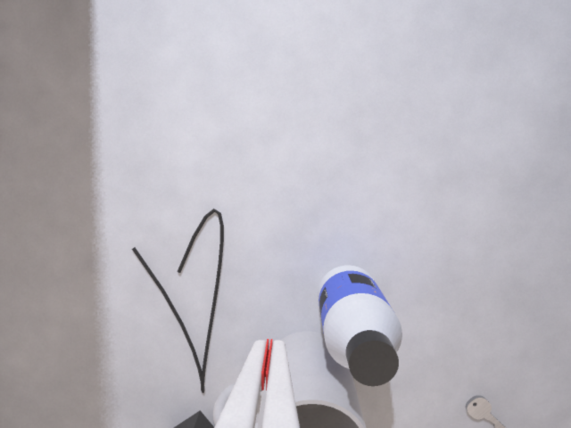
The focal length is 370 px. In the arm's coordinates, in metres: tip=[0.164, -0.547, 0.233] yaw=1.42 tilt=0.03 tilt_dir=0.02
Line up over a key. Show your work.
Key: at (482, 410)
Spot straight below the gripper: (283, 239)
Gap right in the image: about 0.184 m
Gap up in the image: about -0.161 m
Image right, in the arm's axes = (cos(yaw), sin(yaw)) = (cos(1.42), sin(1.42)) = (0.150, 0.989)
Image up, in the arm's axes = (-sin(yaw), cos(yaw)) = (-0.989, 0.150)
Move = gap right * image right + gap up * image up = 0.184 * (0.150, 0.989) + (-0.161) * (-0.989, 0.150) = (0.187, 0.158) m
Target = tip + move = (0.164, -0.547) + (0.187, 0.158) = (0.351, -0.389) m
Length of the move = sqrt(0.187^2 + 0.158^2) = 0.245 m
Lined up already (within 0.02 m)? 0.245 >= 0.02, so no
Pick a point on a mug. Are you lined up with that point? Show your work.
Mug: at (313, 386)
Spot straight below the gripper: (283, 239)
Gap right in the image: about 0.023 m
Gap up in the image: about -0.086 m
Image right, in the arm's axes = (cos(yaw), sin(yaw)) = (cos(1.42), sin(1.42)) = (0.150, 0.989)
Image up, in the arm's axes = (-sin(yaw), cos(yaw)) = (-0.989, 0.150)
Move = gap right * image right + gap up * image up = 0.023 * (0.150, 0.989) + (-0.086) * (-0.989, 0.150) = (0.089, 0.010) m
Target = tip + move = (0.164, -0.547) + (0.089, 0.010) = (0.253, -0.537) m
Length of the move = sqrt(0.089^2 + 0.010^2) = 0.090 m
Lined up (within 0.02 m)? 0.090 >= 0.02, so no
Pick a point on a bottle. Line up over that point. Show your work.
Bottle: at (359, 325)
Spot straight below the gripper: (283, 239)
Gap right in the image: about 0.052 m
Gap up in the image: about -0.035 m
Image right, in the arm's axes = (cos(yaw), sin(yaw)) = (cos(1.42), sin(1.42)) = (0.150, 0.989)
Image up, in the arm's axes = (-sin(yaw), cos(yaw)) = (-0.989, 0.150)
Move = gap right * image right + gap up * image up = 0.052 * (0.150, 0.989) + (-0.035) * (-0.989, 0.150) = (0.042, 0.046) m
Target = tip + move = (0.164, -0.547) + (0.042, 0.046) = (0.206, -0.501) m
Length of the move = sqrt(0.042^2 + 0.046^2) = 0.062 m
Lined up already (within 0.02 m)? 0.062 >= 0.02, so no
